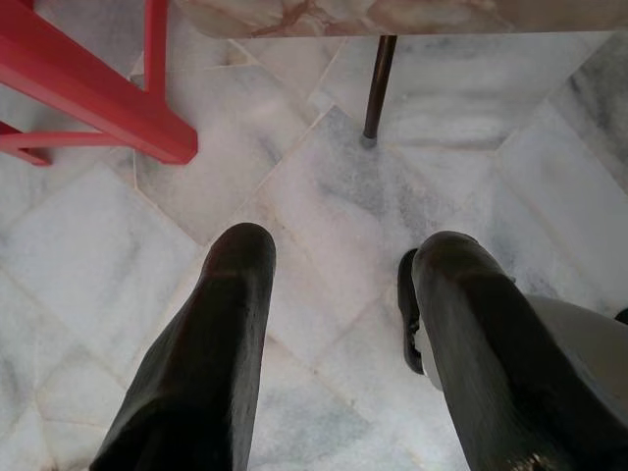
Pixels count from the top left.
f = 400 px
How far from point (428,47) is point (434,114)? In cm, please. About 11.0 cm.
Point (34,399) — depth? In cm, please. About 71.4 cm.
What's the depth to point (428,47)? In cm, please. About 63.6 cm.
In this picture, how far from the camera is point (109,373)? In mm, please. About 692 mm.
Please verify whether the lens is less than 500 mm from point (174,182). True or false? False.
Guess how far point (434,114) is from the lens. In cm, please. About 63.4 cm.
